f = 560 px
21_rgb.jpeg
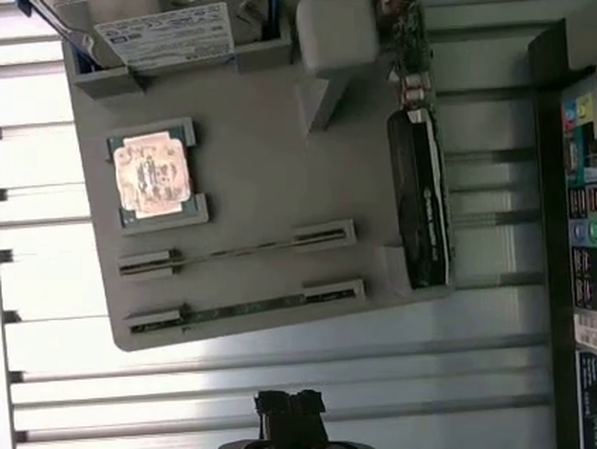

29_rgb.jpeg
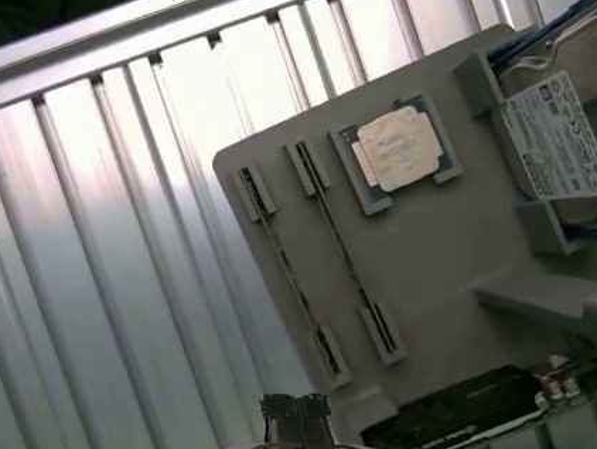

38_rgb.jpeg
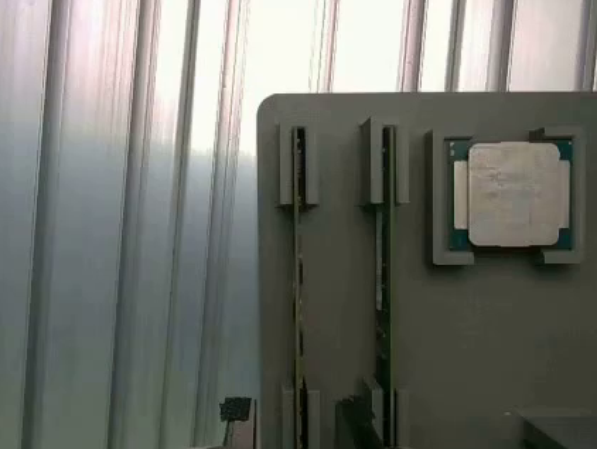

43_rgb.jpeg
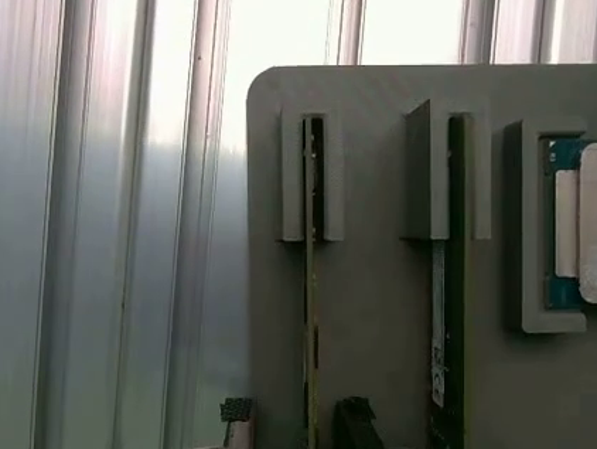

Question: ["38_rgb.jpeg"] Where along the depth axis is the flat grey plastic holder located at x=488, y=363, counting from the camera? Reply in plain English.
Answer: I'd say 25.0 centimeters.

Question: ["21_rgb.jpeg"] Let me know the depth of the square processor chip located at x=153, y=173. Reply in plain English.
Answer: Approximately 33.3 centimeters.

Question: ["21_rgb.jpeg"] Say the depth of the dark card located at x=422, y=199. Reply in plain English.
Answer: Looks like 28.1 centimeters.

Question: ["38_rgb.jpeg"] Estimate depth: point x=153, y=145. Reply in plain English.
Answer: About 24.9 centimeters from the camera.

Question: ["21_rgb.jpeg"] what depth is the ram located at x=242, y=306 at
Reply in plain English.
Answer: Looks like 34.6 centimeters.

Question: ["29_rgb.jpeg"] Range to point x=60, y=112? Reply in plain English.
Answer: Depth: 35.0 centimeters.

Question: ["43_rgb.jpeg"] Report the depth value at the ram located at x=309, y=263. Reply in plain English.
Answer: The depth is 13.6 centimeters.

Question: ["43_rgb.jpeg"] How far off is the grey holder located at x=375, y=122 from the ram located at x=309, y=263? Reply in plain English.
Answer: I'd say 5.0 centimeters.

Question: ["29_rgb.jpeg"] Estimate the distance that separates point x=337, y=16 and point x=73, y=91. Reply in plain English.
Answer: Looks like 17.6 centimeters.

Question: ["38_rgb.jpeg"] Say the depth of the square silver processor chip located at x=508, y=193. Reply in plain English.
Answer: Close to 23.7 centimeters.

